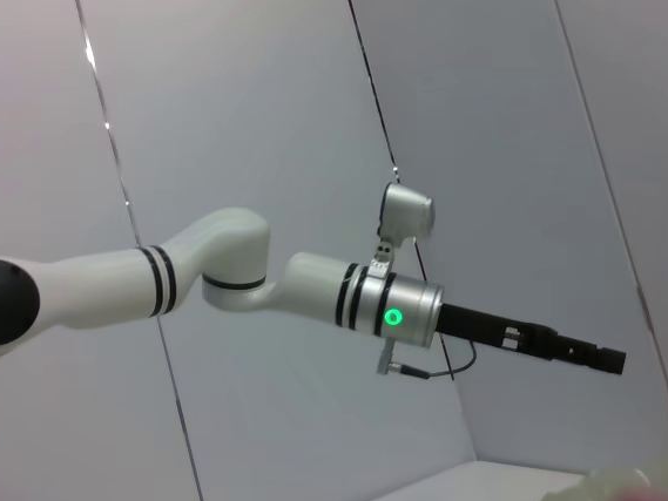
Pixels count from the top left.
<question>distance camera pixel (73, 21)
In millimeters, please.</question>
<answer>Measured from the camera, pixel (73, 21) is 971 millimeters away.</answer>
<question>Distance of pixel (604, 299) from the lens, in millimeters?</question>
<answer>The distance between the lens and pixel (604, 299) is 767 millimeters.</answer>
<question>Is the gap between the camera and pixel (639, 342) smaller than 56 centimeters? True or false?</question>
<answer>False</answer>
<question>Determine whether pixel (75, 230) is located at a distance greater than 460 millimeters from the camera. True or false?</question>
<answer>True</answer>
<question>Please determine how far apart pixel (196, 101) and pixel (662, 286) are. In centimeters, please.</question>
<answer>The 3D distance between pixel (196, 101) and pixel (662, 286) comes to 65.1 centimeters.</answer>
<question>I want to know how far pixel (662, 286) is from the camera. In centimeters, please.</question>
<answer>Looking through the camera, pixel (662, 286) is about 69.4 centimeters away.</answer>
